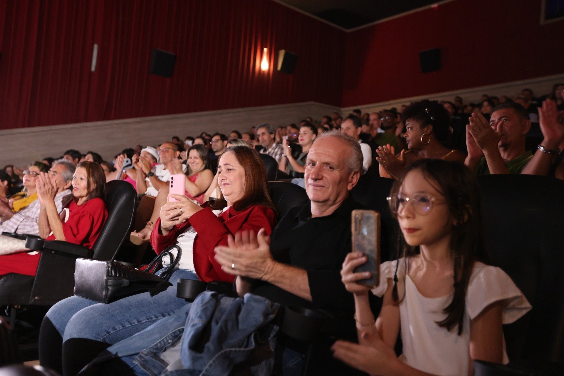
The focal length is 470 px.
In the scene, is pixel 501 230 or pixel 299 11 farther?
pixel 299 11

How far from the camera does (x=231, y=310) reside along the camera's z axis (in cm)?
118

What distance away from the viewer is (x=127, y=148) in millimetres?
8719

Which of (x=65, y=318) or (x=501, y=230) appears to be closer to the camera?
(x=501, y=230)

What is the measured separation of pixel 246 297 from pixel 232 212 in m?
0.66

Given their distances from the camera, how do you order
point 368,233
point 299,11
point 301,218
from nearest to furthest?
point 368,233 < point 301,218 < point 299,11

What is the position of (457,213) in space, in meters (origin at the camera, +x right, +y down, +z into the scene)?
(0.41, 0.06, 1.08)

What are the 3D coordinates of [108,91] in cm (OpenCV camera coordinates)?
(-323, -181, 870)

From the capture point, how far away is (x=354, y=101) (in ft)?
37.9

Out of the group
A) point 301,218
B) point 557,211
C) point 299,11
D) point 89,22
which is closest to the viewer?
point 557,211

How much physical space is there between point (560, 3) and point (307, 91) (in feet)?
17.9

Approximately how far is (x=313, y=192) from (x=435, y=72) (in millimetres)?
8859

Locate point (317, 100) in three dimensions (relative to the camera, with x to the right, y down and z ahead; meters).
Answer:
(0.89, -2.17, 11.53)

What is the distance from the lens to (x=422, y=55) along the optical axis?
31.5ft

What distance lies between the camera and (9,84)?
7.63m

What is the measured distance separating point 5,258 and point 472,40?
29.0 ft

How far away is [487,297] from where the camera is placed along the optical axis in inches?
40.1

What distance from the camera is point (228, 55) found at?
33.0ft

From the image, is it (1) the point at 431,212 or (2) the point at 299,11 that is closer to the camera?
(1) the point at 431,212

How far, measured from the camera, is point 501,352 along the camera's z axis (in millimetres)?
1021

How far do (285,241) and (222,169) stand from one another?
0.51 m

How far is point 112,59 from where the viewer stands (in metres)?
8.64

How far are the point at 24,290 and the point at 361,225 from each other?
2083mm
